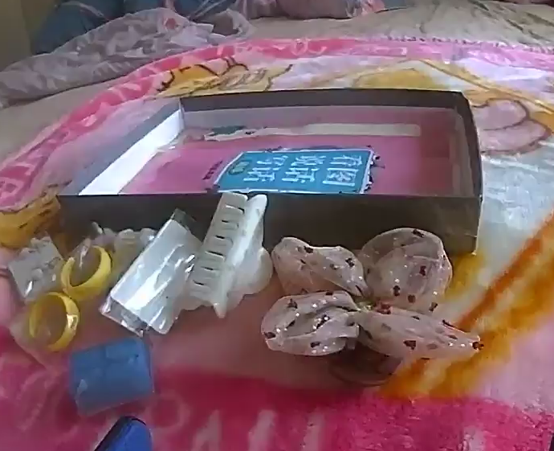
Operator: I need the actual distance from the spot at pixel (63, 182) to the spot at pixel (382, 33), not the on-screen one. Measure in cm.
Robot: 82.4 centimetres or so.
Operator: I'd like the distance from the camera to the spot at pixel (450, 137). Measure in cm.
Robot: That's 44.5 centimetres.
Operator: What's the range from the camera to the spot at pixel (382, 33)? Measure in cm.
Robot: Looks like 105.3 centimetres.
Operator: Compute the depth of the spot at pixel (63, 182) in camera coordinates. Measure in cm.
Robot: Maybe 49.0 centimetres.
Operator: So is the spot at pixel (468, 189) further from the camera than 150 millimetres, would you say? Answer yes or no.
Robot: yes
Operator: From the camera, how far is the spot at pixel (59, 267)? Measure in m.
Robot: 0.327 metres from the camera.
